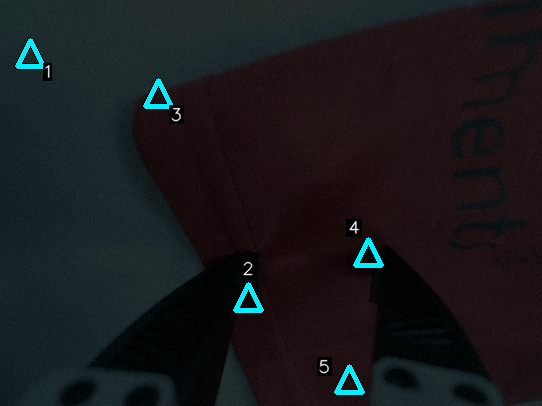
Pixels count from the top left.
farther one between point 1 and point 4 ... point 4
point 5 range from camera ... 0.165 m
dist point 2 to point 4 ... 0.043 m
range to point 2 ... 0.121 m
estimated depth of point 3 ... 0.110 m
